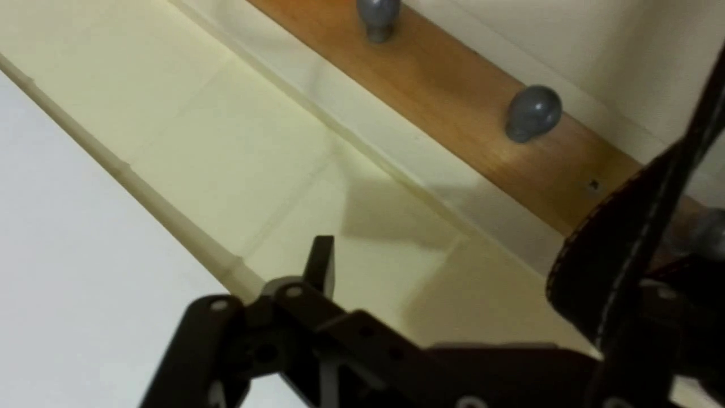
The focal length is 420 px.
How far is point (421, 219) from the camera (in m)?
0.219
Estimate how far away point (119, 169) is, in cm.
23.5
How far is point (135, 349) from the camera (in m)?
0.207
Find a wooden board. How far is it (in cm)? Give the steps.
Location: (421, 71)
Endpoints: (415, 124), (469, 48)
Apparent size = sqrt((469 - 415)^2 + (124 - 48)^2) = 93 px
Physical size ≈ 4.4 cm
Depth = focal length * physical size / apparent size = 420 * 4.4 / 93 = 19.9 cm
